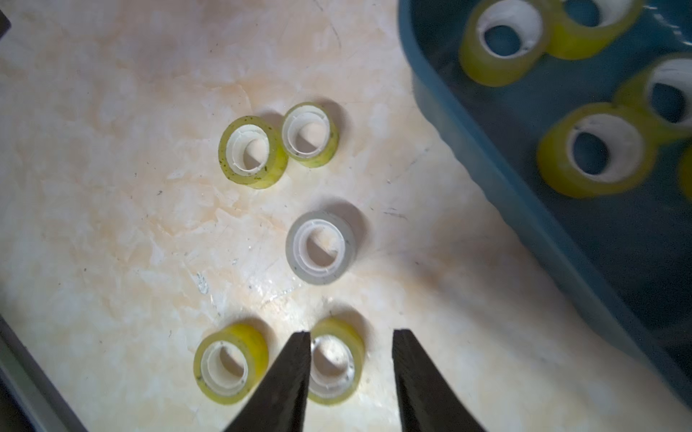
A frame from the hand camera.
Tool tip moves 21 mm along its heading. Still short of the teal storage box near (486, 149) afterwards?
yes
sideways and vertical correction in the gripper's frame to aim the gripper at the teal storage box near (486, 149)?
You'd move 5.8 cm to the right and 6.5 cm up.
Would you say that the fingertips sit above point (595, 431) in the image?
Yes.
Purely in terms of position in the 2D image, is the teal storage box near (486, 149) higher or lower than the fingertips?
In the 2D image, the teal storage box near (486, 149) appears higher than the fingertips.
